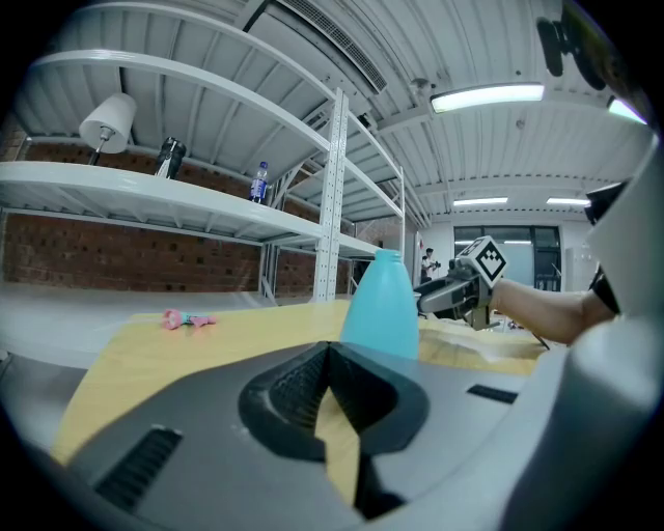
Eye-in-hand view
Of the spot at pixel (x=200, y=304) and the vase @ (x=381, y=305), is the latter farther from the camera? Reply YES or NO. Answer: NO
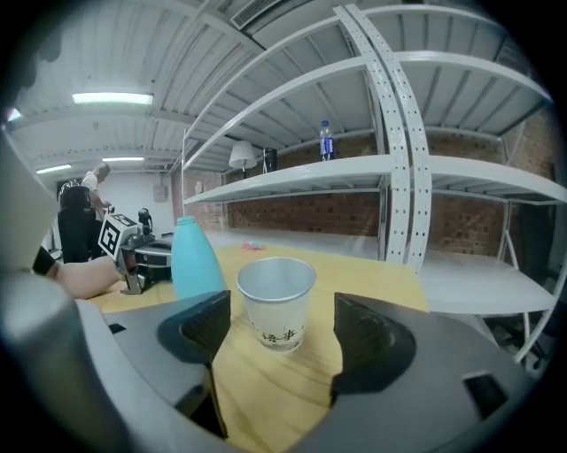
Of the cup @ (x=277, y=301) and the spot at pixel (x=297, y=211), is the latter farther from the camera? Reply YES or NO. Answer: YES
